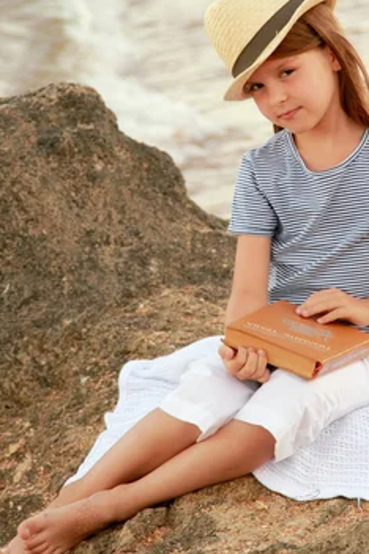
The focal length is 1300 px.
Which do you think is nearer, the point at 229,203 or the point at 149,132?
the point at 229,203

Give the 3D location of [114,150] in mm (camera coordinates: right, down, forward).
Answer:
(-219, -396, 4042)

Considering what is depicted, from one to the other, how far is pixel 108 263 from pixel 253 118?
3.71m

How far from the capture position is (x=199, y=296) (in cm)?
378

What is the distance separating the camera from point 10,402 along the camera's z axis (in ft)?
11.5

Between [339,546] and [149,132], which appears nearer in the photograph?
[339,546]

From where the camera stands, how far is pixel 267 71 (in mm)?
2804

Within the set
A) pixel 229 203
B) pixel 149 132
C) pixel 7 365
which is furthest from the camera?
pixel 149 132

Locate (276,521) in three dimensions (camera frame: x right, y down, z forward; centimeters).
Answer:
(18, 48, 257)

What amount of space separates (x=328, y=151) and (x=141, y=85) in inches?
219

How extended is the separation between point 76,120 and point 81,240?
16.5 inches

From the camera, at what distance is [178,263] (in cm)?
393

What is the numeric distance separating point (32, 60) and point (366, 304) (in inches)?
272

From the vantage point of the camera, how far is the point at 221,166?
6688 millimetres

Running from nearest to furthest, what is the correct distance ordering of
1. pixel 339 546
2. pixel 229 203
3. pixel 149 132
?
pixel 339 546 < pixel 229 203 < pixel 149 132

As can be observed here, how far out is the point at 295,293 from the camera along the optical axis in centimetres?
300

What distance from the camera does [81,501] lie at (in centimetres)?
270

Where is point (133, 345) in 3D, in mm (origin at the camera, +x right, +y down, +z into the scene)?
(-136, 182, 3471)

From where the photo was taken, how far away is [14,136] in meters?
3.97

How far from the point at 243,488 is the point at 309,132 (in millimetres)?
833

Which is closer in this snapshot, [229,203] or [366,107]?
[366,107]

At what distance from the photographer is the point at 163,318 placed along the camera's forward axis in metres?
3.60

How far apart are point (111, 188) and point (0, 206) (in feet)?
1.17
